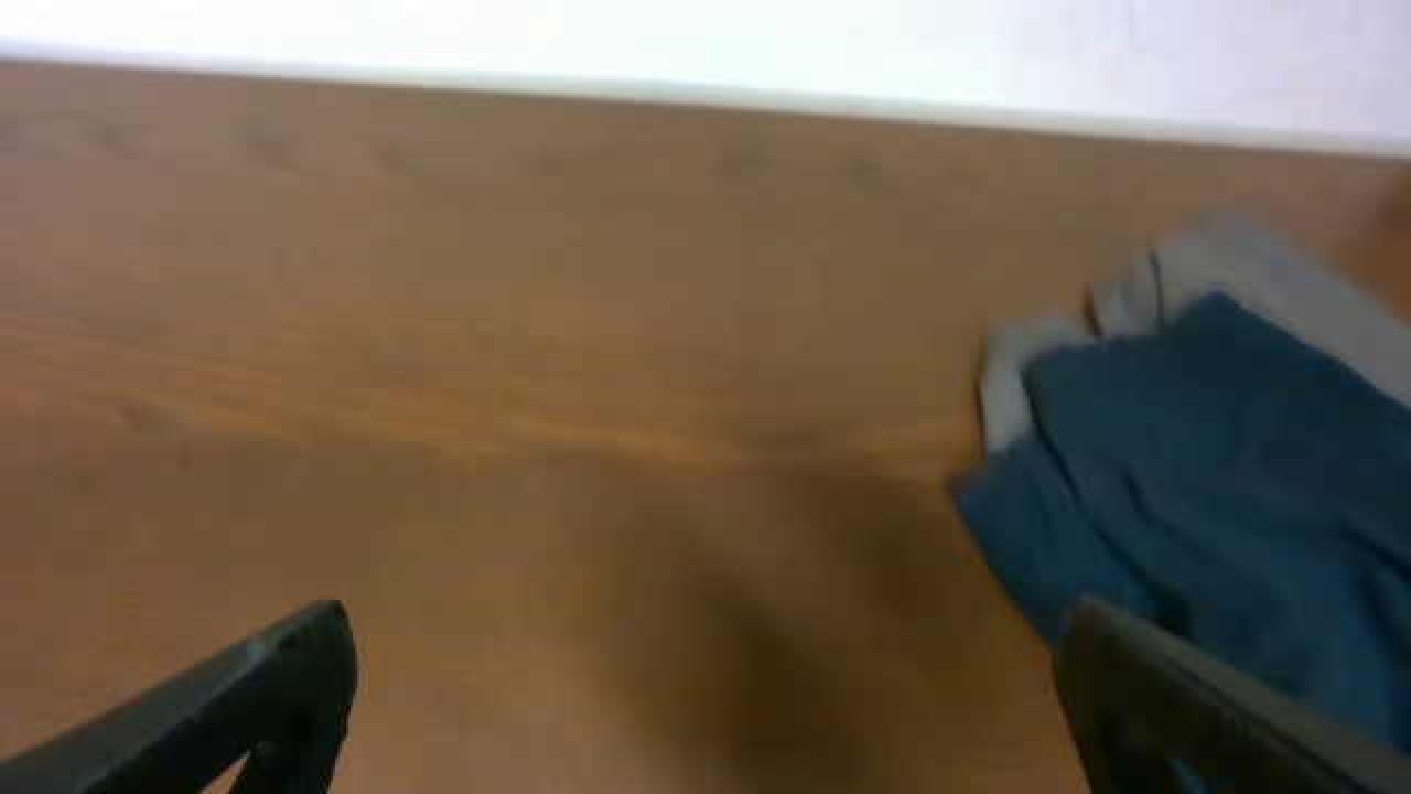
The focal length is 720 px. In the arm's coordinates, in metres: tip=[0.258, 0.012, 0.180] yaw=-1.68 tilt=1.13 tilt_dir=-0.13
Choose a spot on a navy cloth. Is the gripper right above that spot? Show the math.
Navy cloth: at (1235, 508)
Where the gripper would land: below the image
Error right in the image ≈ 0.240 m
Error up in the image ≈ 0.128 m
Image right, in the arm's axes = (cos(yaw), sin(yaw)) = (cos(-1.68), sin(-1.68)) = (-0.109, -0.994)
Image up, in the arm's axes = (-sin(yaw), cos(yaw)) = (0.994, -0.109)
Move = error right × image right + error up × image up = 0.240 × (-0.109, -0.994) + 0.128 × (0.994, -0.109) = (0.101, -0.253) m
Target = tip + move = (0.258, 0.012) + (0.101, -0.253) = (0.359, -0.241) m
Distance to move = √(0.101² + (-0.253)²) = 0.272 m
Lined up (within 0.02 m)? 0.272 ≥ 0.02, so no
